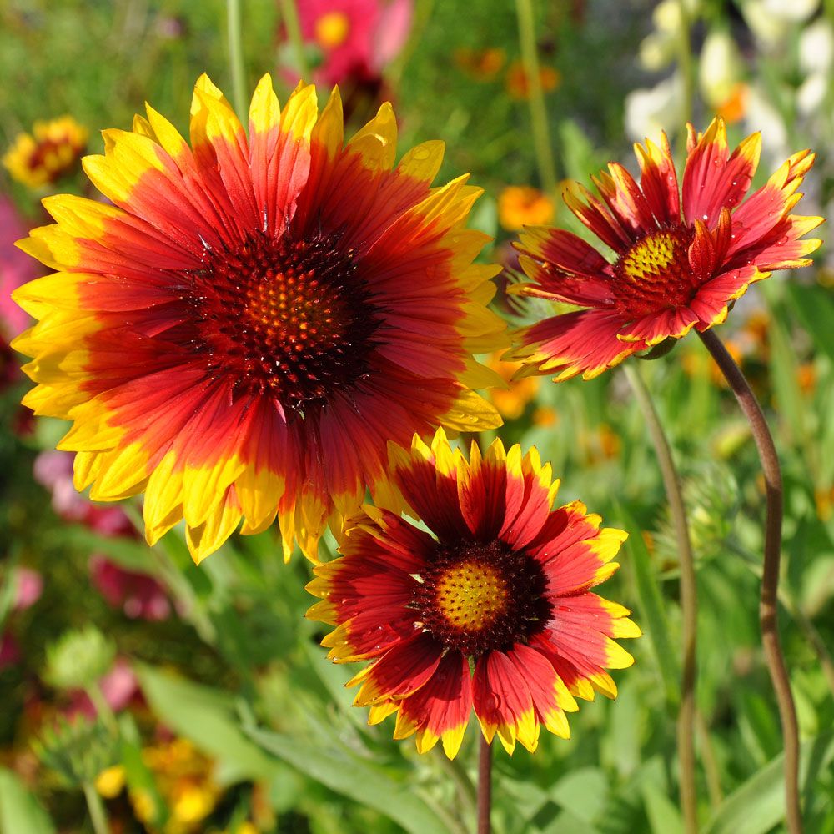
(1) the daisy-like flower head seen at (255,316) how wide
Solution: Roughly 8.2 centimeters.
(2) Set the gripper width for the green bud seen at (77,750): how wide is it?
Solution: Roughly 1.9 centimeters.
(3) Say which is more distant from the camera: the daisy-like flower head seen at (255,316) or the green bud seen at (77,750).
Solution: The green bud.
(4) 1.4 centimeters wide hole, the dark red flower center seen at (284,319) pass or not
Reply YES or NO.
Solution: NO.
